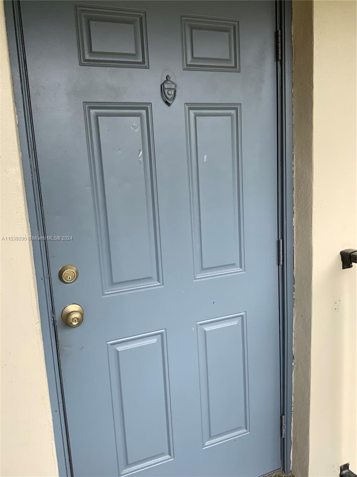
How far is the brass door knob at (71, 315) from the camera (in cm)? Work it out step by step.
Opposite edges: (72, 303), (72, 327)
Actual span ≈ 8.0 cm
Span in pixels = 327 - 303 = 24 px
Focal length ≈ 400 px
Depth = focal length * actual span / span in pixels = 400 * 8.0 / 24 = 133.3 cm
